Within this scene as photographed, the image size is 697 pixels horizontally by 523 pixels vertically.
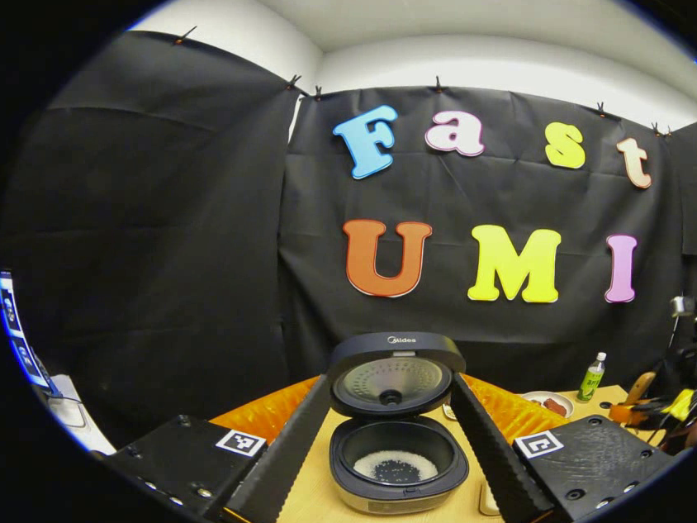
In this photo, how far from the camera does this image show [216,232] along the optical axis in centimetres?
78.4

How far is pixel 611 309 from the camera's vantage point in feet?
1.891

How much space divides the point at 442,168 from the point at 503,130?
31.0cm

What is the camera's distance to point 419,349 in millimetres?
302

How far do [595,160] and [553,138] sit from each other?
0.200 meters

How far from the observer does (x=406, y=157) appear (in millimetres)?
872

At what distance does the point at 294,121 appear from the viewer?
38.99 inches

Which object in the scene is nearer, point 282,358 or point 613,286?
point 613,286

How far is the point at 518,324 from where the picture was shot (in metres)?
0.721

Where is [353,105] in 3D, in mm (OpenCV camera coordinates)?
(-14, -741, 929)

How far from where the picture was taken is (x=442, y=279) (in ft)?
2.707

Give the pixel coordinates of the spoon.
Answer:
(638,386)

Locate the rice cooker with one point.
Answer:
(395, 468)

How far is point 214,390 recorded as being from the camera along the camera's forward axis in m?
0.733

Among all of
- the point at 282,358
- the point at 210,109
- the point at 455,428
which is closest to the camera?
the point at 455,428

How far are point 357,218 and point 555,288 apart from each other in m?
0.756

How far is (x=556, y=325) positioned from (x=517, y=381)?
0.272 meters

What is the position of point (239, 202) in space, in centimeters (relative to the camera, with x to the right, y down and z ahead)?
(-38.7, -22.6, 84.1)

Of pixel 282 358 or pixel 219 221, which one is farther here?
pixel 282 358
